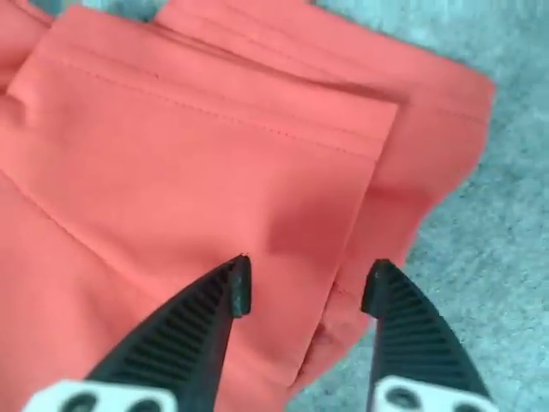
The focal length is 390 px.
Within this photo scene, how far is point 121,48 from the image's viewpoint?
0.131 metres

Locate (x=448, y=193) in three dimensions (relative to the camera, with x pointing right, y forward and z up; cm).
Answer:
(6.3, 14.8, 0.5)

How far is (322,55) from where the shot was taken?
0.428 feet

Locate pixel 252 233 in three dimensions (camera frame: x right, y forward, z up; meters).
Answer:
(-0.012, 0.153, -0.011)

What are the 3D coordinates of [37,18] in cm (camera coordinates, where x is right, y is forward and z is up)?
(-8.2, 12.9, 6.3)

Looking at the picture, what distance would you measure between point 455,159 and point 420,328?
7.4 cm

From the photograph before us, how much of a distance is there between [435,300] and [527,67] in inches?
3.82

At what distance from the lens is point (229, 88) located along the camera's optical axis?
13.5 centimetres

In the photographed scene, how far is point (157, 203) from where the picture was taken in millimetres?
153

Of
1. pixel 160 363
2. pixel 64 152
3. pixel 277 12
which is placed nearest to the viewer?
pixel 160 363

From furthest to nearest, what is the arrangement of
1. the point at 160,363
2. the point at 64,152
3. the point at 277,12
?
1. the point at 64,152
2. the point at 277,12
3. the point at 160,363

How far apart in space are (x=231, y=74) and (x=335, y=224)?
0.068 m

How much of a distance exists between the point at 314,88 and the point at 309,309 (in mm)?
89

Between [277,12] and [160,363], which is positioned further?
[277,12]

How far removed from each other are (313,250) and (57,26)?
4.73 inches

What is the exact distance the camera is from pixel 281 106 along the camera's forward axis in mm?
136

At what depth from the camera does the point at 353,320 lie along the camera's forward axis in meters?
0.164

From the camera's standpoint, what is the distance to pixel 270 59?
0.132 m

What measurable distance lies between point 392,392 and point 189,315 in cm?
5.3

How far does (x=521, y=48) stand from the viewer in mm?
131

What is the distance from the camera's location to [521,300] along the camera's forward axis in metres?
0.170

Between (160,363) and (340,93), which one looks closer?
(160,363)

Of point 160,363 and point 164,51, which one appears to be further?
point 164,51
